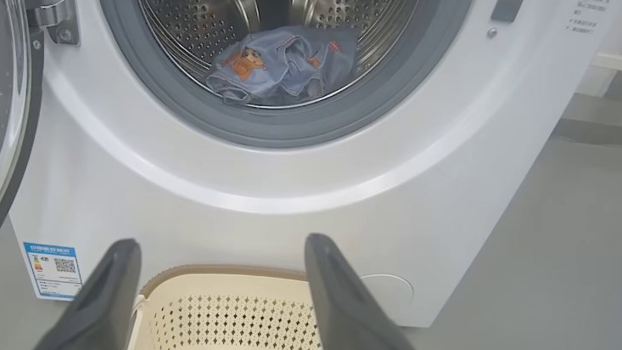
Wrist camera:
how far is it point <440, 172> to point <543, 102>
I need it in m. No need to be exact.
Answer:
0.11 meters
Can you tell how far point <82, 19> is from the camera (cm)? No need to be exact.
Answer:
33 centimeters
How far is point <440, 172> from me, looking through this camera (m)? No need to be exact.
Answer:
0.47 meters
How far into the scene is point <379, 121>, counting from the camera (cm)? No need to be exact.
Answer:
44 centimeters
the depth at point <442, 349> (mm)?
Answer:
620 millimeters
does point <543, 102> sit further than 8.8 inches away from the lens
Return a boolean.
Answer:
true
